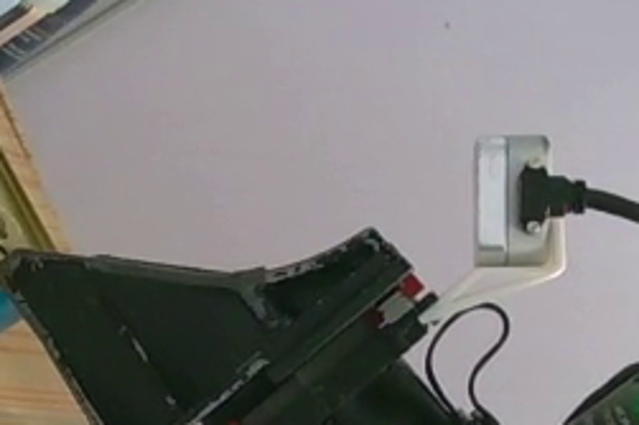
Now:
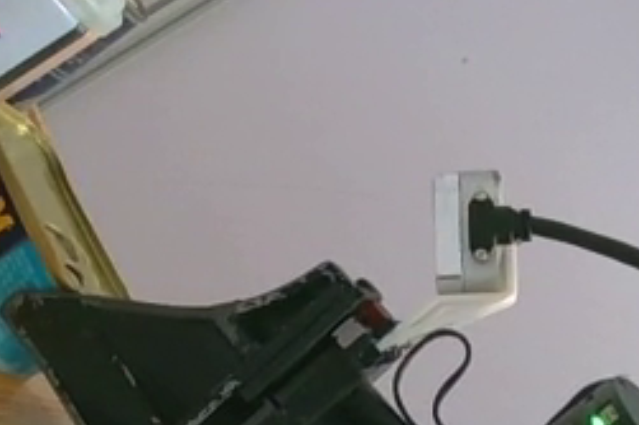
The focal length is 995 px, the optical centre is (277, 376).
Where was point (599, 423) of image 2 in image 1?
moved
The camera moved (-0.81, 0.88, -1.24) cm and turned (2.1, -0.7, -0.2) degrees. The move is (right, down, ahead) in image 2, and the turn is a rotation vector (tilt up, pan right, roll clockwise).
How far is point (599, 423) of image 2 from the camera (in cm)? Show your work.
Same point in image 1: it moved, so can't triangulate
Depth by eye ≈ 30.2 cm
